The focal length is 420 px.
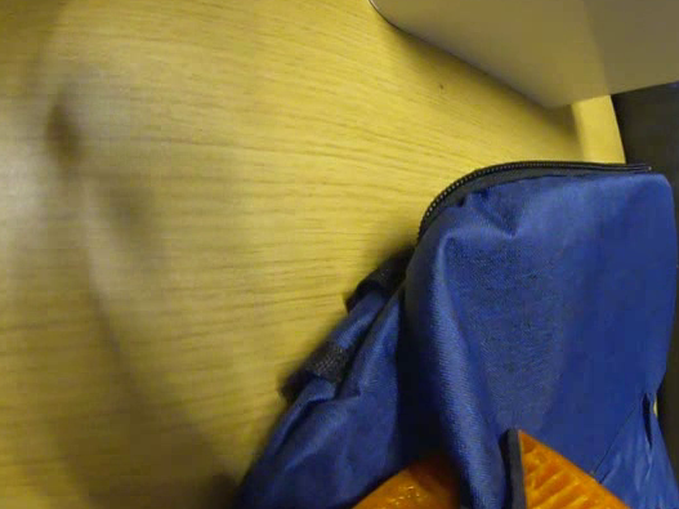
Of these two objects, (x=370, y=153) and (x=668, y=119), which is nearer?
(x=370, y=153)

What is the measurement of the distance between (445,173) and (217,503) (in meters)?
0.160

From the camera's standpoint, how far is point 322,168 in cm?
13.0

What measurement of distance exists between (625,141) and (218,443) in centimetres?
50.3

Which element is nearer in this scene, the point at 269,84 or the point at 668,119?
the point at 269,84

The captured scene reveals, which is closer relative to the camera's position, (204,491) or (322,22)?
(204,491)

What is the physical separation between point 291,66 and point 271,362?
10.3 centimetres

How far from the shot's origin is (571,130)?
0.883ft

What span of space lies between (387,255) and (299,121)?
5.9 centimetres

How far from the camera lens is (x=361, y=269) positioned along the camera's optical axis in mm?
135

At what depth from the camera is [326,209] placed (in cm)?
13.0

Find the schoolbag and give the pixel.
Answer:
(541, 312)

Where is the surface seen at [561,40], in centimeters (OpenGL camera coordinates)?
(9.5, 12.2, -15.4)

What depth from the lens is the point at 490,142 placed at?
0.630 feet

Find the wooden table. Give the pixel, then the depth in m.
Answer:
(168,182), 0.100 m

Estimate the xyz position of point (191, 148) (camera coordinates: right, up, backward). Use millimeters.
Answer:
(-43, 31, -104)

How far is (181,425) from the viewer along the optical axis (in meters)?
0.092

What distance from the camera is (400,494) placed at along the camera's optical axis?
0.088 metres

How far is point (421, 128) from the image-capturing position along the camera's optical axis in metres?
0.161
